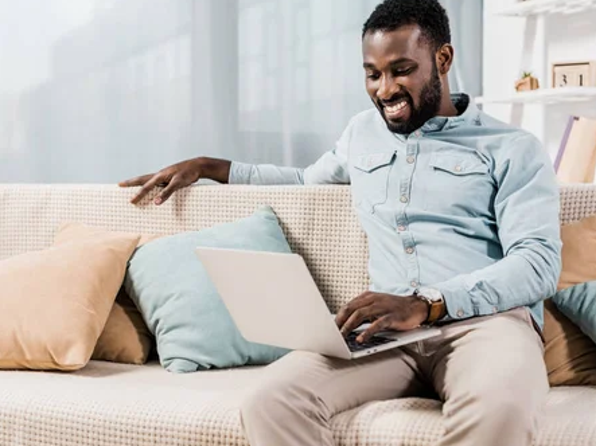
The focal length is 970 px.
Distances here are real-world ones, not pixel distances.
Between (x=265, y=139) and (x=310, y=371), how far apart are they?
2.07 metres

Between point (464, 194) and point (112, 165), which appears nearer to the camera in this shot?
point (464, 194)

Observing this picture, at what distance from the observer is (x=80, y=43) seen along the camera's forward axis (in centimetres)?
313

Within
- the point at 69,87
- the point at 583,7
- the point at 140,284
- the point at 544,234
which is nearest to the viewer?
the point at 544,234

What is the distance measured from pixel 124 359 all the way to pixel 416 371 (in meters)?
0.69

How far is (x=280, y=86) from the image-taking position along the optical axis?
3.61m

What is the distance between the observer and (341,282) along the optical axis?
2.16m

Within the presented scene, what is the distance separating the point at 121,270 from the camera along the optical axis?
2.11 meters

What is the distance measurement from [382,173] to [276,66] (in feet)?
5.68

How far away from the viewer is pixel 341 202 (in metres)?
2.17

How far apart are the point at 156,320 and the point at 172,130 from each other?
137 centimetres

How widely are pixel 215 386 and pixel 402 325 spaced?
16.9 inches

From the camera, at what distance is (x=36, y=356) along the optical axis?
76.4 inches

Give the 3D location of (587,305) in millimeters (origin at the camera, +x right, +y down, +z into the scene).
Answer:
(545, 156, 1845)

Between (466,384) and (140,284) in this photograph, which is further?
(140,284)

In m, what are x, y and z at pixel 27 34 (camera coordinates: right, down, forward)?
(-0.84, -0.59, 3.00)

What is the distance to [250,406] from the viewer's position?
1.52m

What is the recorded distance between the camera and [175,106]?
3.33 metres

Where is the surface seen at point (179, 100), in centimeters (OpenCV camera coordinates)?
(-41, -42, 333)

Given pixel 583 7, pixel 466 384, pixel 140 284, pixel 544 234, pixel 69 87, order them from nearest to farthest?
pixel 466 384, pixel 544 234, pixel 140 284, pixel 69 87, pixel 583 7

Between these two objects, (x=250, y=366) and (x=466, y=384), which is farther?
(x=250, y=366)

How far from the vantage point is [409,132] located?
6.41ft

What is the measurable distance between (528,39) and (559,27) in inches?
6.5
